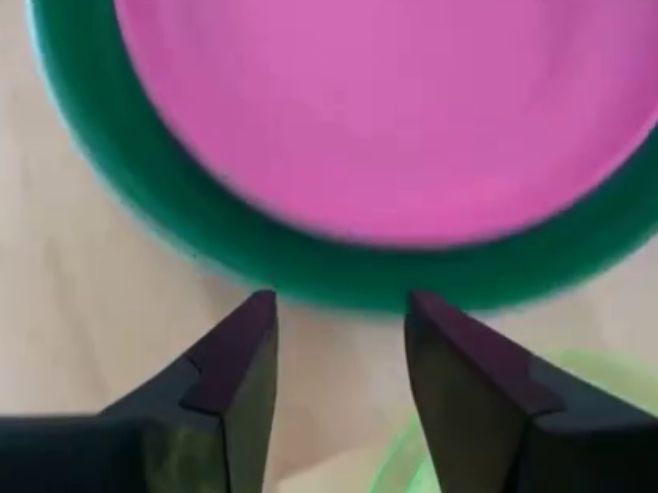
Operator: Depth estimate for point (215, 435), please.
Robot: 0.058 m.
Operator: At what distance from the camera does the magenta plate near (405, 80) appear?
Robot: 0.183 m.
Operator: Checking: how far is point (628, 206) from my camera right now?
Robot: 0.176 m.
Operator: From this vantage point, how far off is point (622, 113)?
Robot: 0.173 m.
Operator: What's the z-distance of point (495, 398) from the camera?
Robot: 0.071 m.
